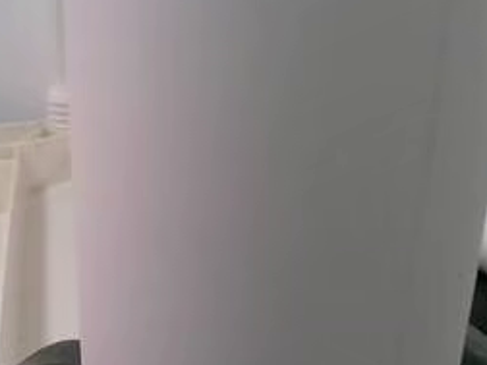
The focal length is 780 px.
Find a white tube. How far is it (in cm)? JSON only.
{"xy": [292, 16], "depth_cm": 5.2}
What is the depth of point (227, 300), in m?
0.057
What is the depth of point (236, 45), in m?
0.053
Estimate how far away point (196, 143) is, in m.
0.055
